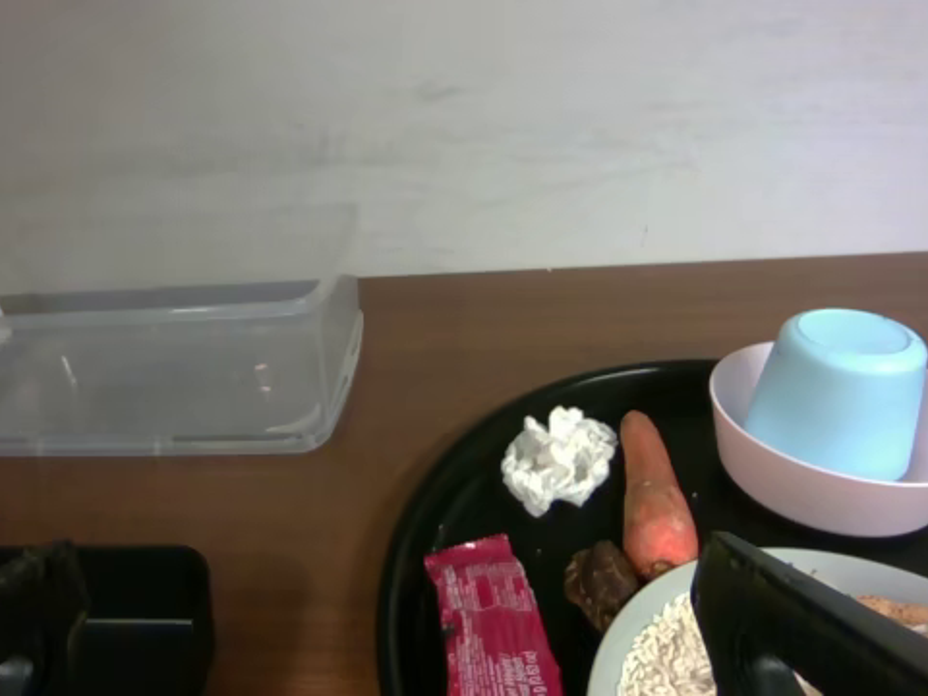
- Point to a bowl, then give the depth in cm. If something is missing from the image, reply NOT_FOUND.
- [857, 501], 27.9 cm
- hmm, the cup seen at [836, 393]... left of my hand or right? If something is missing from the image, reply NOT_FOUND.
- Right
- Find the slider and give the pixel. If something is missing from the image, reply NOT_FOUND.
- NOT_FOUND
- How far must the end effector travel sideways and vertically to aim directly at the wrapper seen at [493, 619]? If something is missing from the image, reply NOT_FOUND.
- Right by 4.1 cm / down by 14.2 cm
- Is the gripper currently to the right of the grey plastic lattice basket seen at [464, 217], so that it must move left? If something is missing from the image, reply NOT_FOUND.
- NOT_FOUND
